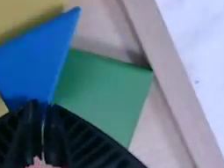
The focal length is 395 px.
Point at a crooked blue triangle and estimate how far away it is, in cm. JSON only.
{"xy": [33, 58], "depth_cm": 12.5}
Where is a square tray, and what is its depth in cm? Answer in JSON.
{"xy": [160, 40], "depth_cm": 13.4}
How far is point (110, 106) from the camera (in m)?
0.136
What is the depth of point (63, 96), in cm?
13.4
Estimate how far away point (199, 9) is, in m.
0.141
